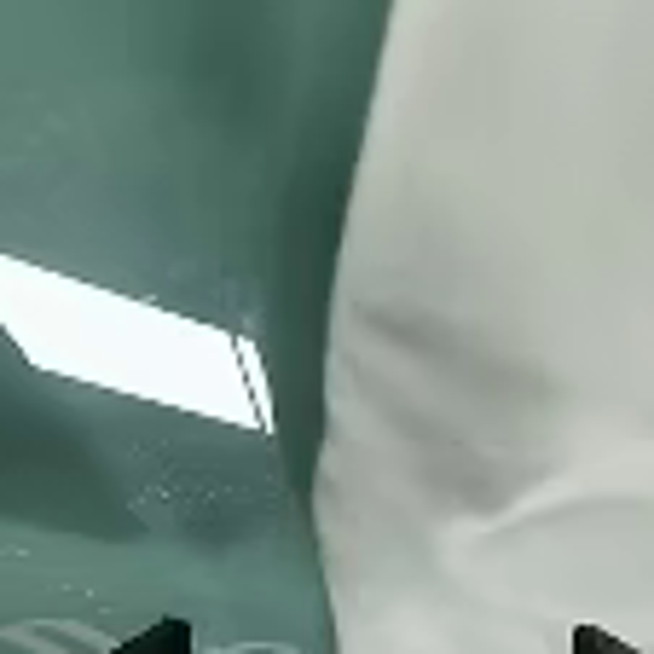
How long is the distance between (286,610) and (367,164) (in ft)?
0.253

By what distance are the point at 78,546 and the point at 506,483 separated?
0.212 feet

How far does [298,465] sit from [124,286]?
0.042 metres

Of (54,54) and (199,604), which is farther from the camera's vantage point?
(199,604)

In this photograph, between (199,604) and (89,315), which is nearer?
(89,315)

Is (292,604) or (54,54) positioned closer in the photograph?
(54,54)

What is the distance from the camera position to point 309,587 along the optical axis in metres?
0.202

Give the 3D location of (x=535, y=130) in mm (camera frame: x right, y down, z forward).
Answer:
(24, -23, 163)

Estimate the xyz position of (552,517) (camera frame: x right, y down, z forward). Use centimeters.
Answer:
(3.5, 2.9, 21.3)

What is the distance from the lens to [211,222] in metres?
0.153

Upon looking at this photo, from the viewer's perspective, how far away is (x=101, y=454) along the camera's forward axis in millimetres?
169

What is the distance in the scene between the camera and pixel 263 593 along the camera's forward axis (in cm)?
19.9

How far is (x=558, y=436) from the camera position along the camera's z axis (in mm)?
202

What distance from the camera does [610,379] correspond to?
0.652ft

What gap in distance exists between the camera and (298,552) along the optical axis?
19.6 centimetres

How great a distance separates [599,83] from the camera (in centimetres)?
16.2

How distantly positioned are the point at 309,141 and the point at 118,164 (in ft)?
0.068

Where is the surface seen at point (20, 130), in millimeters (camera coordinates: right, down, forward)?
(-29, -19, 138)

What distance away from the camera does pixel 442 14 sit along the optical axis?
0.148 meters

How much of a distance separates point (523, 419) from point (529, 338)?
1.6 cm

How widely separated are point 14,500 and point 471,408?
6.2cm
